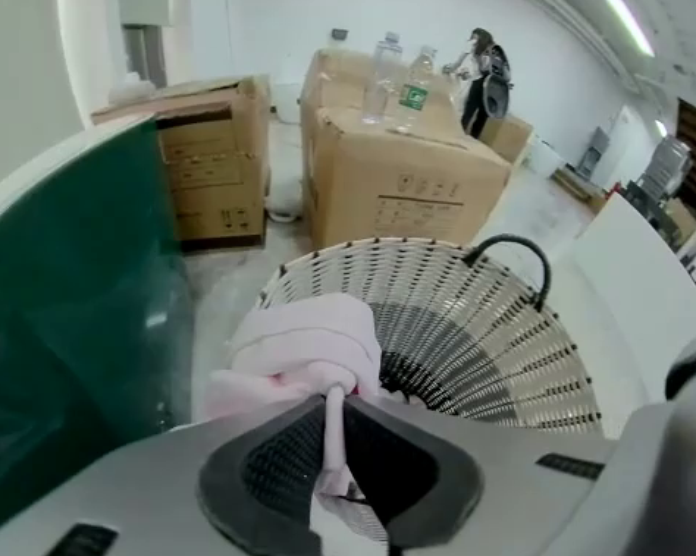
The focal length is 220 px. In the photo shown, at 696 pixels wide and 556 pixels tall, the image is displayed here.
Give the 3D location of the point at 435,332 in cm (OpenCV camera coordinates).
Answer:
(16.8, 10.3, 40.5)

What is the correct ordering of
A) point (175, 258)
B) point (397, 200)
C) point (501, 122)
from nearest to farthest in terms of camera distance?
point (175, 258)
point (397, 200)
point (501, 122)

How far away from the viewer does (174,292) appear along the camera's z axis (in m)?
0.400

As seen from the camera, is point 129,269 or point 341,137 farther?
point 341,137

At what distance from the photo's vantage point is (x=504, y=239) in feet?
0.841

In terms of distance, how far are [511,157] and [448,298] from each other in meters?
3.270

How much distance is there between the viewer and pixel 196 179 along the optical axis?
20.32 inches

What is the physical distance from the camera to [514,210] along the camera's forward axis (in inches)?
59.02

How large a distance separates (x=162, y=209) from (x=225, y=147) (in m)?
0.248

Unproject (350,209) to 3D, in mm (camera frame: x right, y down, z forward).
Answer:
(7, -179, 564)

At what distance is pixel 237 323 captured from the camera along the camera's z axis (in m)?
0.576

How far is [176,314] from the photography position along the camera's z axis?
0.406m

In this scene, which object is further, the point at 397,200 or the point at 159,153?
the point at 397,200

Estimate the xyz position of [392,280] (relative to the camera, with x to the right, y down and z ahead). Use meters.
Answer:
(0.069, 0.004, 0.342)

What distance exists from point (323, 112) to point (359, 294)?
548 mm

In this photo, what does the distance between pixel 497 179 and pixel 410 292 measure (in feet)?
1.659

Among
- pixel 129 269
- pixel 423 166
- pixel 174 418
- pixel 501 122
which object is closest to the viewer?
pixel 129 269

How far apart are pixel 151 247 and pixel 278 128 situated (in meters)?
2.188

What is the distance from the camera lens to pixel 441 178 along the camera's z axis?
540 mm

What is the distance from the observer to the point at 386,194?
1.811 feet

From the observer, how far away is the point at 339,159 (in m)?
0.463

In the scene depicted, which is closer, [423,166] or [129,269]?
[129,269]

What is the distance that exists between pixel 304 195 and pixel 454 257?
2.546ft
